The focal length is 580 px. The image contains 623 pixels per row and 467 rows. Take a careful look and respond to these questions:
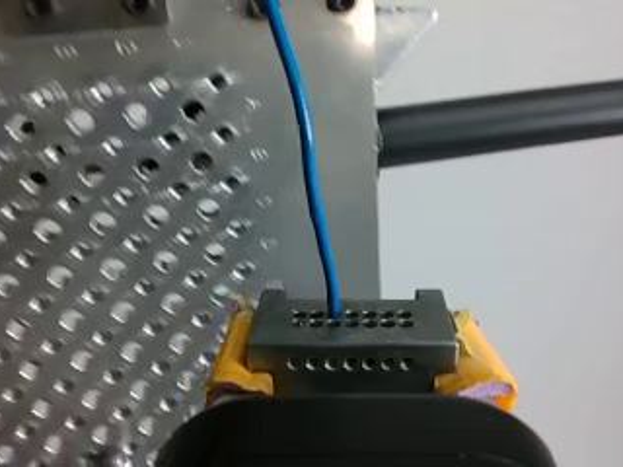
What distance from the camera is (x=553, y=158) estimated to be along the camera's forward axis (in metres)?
0.308

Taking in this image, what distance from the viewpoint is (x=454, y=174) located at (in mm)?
301

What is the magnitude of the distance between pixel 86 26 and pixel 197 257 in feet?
0.310

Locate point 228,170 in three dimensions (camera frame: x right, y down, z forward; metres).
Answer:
(-0.033, -0.025, 0.236)

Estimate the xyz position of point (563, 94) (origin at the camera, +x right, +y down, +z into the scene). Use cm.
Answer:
(12.7, -7.0, 29.2)

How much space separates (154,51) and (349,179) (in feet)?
0.293

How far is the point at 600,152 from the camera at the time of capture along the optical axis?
1.021ft

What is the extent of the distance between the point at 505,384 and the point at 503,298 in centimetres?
24.2

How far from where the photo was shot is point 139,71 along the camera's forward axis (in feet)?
0.712

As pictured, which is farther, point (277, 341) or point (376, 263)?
point (376, 263)

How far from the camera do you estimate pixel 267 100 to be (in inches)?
9.03

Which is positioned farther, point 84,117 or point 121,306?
point 121,306

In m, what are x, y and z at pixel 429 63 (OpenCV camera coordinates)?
(0.055, -0.079, 0.274)

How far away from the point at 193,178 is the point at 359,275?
0.085 metres

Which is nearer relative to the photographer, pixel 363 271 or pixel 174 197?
pixel 174 197

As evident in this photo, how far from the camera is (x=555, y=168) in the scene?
12.24 inches

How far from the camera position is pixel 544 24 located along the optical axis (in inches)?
11.03

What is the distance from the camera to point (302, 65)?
0.746ft

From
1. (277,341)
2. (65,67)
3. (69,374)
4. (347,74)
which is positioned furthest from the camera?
(69,374)

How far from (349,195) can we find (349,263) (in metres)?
0.032

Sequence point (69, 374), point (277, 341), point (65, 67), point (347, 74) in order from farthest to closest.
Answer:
point (69, 374)
point (347, 74)
point (65, 67)
point (277, 341)

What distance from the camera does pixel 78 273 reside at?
0.783ft

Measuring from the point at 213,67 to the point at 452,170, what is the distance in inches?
5.42
